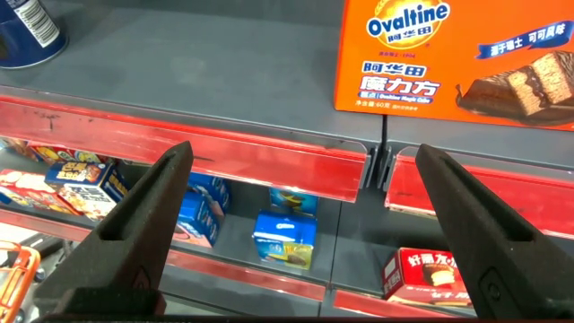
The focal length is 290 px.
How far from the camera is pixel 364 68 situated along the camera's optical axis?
0.191 metres

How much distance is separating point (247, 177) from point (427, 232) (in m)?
0.496

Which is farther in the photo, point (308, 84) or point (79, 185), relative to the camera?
point (79, 185)

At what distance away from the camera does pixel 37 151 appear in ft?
2.143

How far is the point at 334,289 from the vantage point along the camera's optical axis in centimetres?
55.4

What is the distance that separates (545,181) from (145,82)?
12.15 inches

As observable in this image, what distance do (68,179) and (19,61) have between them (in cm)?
30.1

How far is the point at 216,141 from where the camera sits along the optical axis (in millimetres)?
226

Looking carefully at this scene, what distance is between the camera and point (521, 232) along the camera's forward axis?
8.0cm

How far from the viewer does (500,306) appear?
2.96 inches

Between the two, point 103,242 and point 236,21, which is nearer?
point 103,242

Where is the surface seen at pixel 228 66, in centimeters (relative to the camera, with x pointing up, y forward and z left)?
(8.4, 26.5, 5.0)

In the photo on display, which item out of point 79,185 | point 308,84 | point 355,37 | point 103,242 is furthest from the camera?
point 79,185

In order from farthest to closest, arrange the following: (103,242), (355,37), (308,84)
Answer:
(308,84) > (355,37) > (103,242)

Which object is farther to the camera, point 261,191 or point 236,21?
point 261,191

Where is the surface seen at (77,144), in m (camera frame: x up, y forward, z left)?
(0.014, 0.263, 0.185)

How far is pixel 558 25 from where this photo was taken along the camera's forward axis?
15.0 cm

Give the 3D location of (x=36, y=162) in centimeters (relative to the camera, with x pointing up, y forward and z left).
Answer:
(-0.7, 68.0, 57.4)

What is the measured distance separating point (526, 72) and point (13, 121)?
0.399m

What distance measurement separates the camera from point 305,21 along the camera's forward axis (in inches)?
11.83

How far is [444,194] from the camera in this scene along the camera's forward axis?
103mm

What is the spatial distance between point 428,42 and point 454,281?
1.319 ft

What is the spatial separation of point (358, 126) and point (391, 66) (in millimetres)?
49
